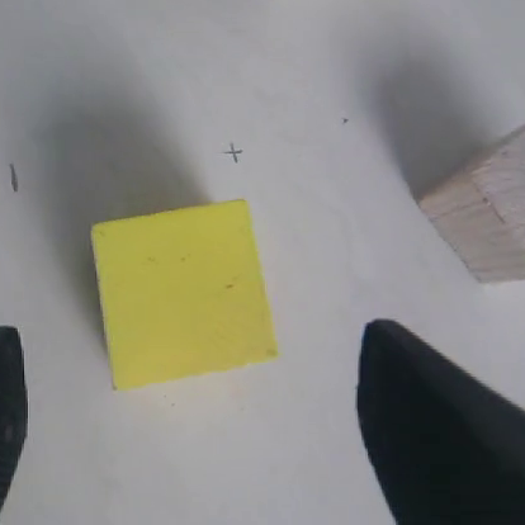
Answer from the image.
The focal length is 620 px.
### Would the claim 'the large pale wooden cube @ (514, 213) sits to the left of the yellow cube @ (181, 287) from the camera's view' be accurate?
No

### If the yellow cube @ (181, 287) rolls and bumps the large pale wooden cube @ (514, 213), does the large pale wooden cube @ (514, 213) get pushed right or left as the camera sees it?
Right

